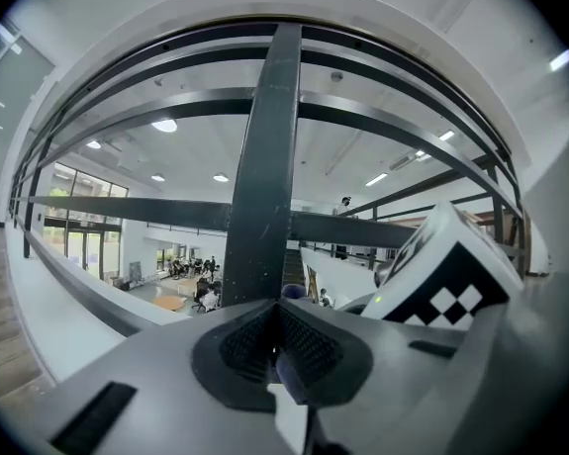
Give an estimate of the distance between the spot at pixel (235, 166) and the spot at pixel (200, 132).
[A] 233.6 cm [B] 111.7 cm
A
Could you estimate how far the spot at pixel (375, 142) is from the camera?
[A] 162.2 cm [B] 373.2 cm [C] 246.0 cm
B
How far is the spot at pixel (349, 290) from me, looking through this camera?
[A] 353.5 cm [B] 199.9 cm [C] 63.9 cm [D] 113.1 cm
B
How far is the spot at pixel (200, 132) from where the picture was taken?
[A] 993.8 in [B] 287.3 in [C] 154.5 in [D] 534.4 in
C
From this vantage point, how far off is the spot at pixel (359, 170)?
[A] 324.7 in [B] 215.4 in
B
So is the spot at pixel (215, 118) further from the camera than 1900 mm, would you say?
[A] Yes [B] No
A
